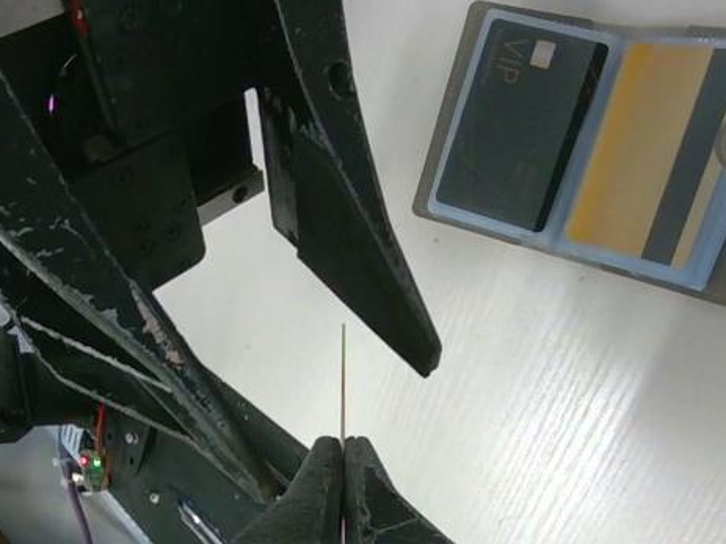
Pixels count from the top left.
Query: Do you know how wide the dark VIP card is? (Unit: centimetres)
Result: 5.4cm.
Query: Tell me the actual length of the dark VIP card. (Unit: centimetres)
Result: 8.5cm.
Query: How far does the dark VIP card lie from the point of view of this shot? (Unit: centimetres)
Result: 31.0cm.
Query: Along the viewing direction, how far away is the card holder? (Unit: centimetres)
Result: 28.4cm.
